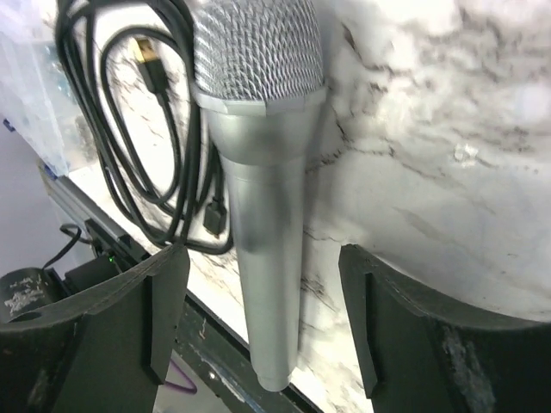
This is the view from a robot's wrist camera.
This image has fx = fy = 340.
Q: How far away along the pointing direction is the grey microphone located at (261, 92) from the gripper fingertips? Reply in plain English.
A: 1.7 centimeters along the approach axis.
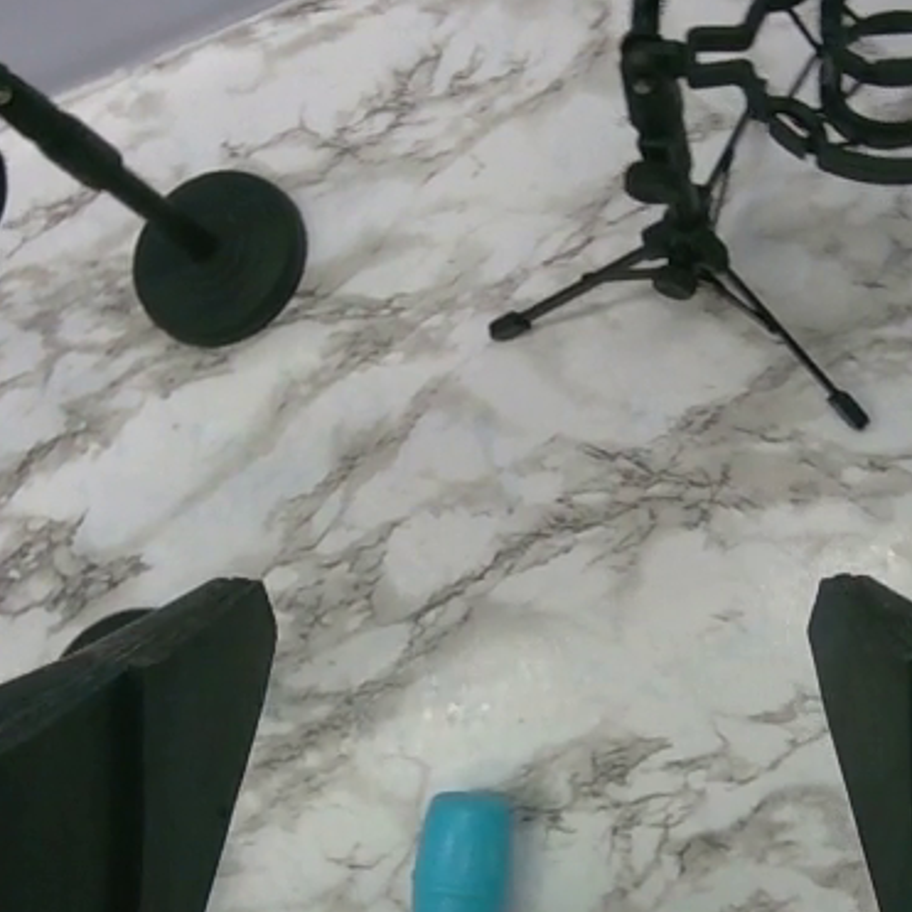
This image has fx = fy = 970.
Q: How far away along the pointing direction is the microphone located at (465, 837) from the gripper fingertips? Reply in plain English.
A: 7.3 centimeters along the approach axis.
